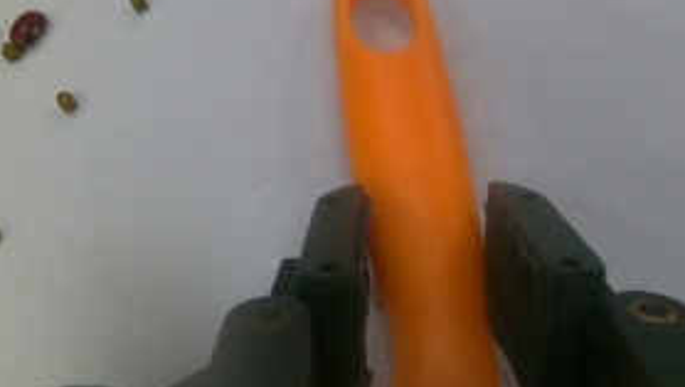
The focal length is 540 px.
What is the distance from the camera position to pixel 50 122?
13.7 centimetres

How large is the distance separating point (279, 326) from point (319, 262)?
1.1cm

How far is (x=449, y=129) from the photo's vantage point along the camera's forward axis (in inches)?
3.78

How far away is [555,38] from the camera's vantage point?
131 mm

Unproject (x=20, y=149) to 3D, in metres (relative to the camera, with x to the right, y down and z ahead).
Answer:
(-0.078, -0.011, 0.136)

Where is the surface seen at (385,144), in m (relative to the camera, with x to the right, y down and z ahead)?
(0.008, -0.009, 0.096)

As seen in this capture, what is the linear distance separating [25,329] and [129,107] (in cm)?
5.6

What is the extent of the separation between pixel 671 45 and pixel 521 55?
0.123 ft

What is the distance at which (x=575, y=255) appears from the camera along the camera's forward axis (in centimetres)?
7.0

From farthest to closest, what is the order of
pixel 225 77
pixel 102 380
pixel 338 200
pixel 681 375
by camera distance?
pixel 225 77 → pixel 102 380 → pixel 338 200 → pixel 681 375

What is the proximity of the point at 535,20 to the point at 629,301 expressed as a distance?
0.294 feet

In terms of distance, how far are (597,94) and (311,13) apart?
2.94 inches

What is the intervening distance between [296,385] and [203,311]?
2.63 inches

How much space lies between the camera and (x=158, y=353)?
11.5 centimetres

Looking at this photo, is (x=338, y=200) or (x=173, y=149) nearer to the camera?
(x=338, y=200)

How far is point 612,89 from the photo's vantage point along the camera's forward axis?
0.410 feet

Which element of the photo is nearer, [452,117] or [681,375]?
[681,375]

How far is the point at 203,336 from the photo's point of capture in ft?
0.379

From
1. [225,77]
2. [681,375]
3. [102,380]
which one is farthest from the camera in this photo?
[225,77]

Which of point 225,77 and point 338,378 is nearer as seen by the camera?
point 338,378

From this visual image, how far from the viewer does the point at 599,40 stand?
130 mm

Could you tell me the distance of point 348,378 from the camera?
73 mm

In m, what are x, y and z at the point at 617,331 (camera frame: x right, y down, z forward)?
(0.033, 0.017, 0.062)
